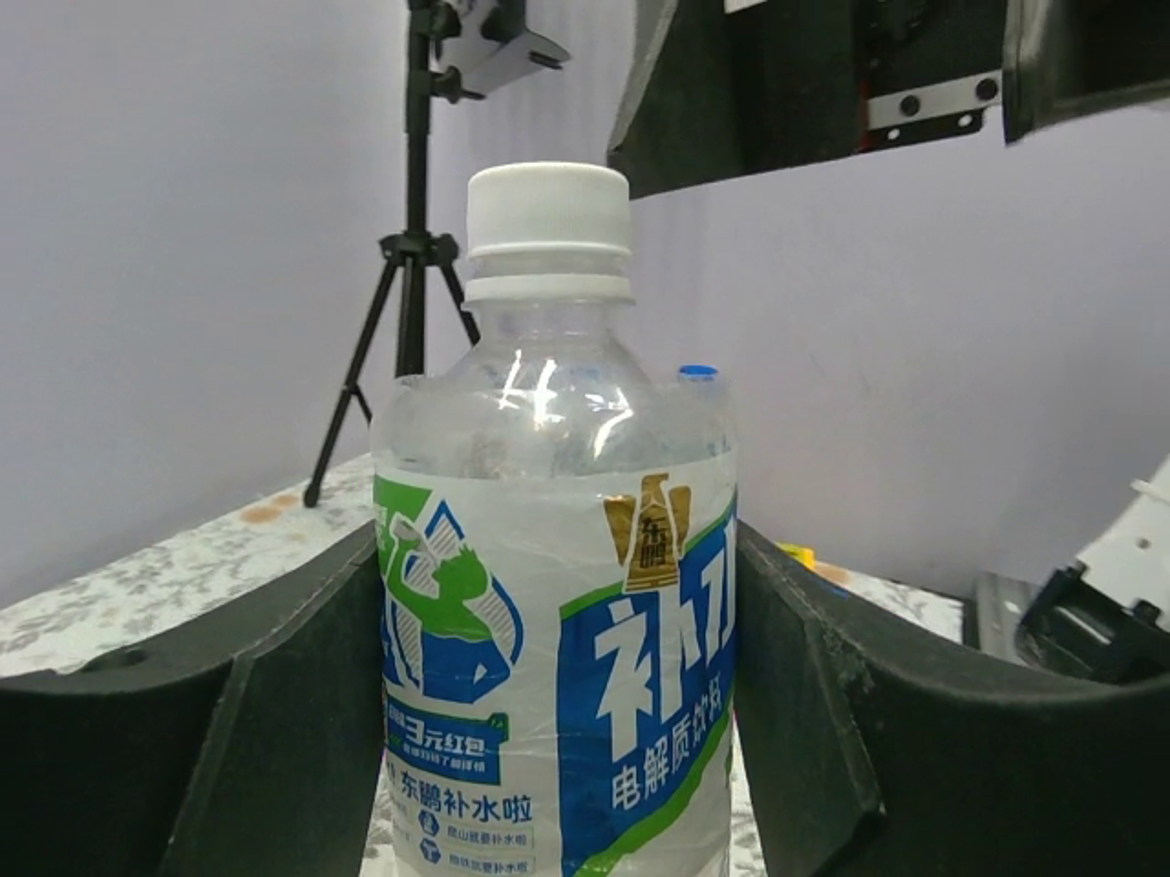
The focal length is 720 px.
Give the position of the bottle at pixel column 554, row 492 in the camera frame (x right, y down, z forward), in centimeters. [-0.2, 0.7, 10.3]
